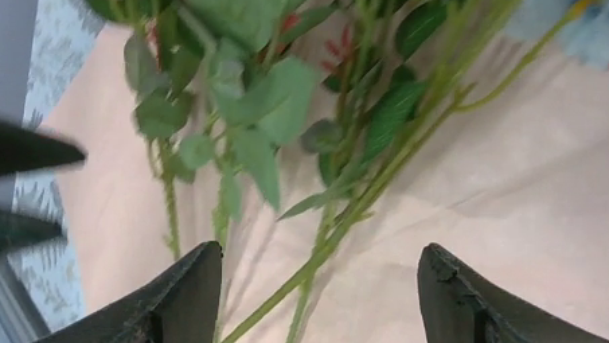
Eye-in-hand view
Is the salmon-pink matte paper sheet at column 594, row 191 less than 16 cm away from the gripper tips or not? Answer in JSON.

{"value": true}

